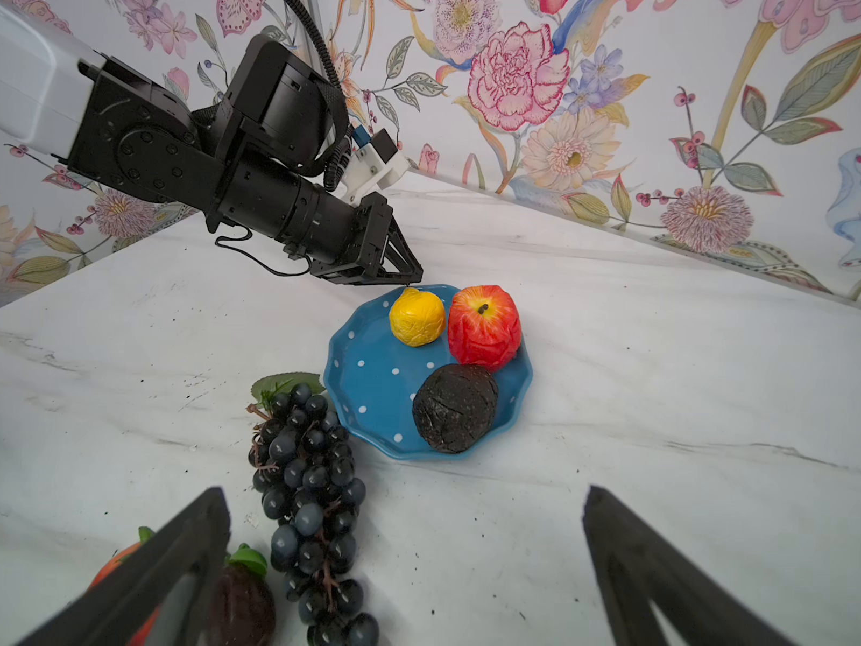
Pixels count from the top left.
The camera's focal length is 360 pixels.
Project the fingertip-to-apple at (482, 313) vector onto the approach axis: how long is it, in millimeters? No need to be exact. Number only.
217
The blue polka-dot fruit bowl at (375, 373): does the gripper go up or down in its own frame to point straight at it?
down
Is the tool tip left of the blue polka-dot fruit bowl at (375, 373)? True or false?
False.
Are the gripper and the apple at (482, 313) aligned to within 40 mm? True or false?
False.
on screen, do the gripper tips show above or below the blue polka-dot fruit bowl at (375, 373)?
Below.
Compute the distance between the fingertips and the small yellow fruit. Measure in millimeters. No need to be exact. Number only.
265
